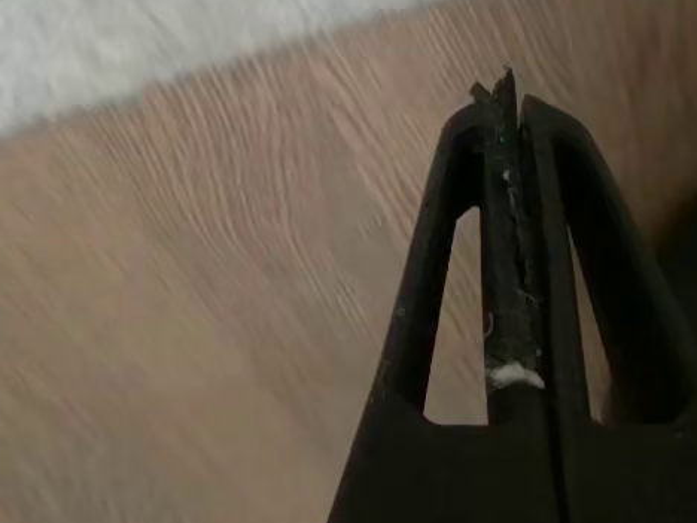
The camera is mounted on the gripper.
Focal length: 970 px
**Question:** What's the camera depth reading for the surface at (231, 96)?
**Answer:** From the viewpoint of this photo, the surface at (231, 96) is 0.508 metres away.

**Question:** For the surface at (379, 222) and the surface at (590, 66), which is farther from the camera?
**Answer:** Depth comparison of the surface at (379, 222) and the surface at (590, 66): the farther is the surface at (379, 222).

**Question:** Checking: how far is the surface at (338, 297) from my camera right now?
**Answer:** The estimated depth of the surface at (338, 297) from the camera is 0.626 metres.

